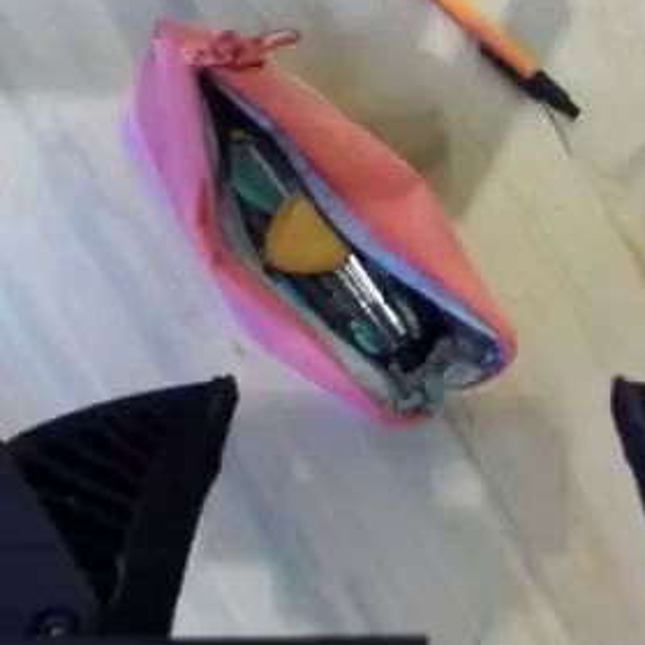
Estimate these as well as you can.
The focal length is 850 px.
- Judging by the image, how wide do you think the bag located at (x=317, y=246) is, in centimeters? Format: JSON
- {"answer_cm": 10.3}
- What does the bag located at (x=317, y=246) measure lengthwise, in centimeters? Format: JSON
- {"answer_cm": 20.9}
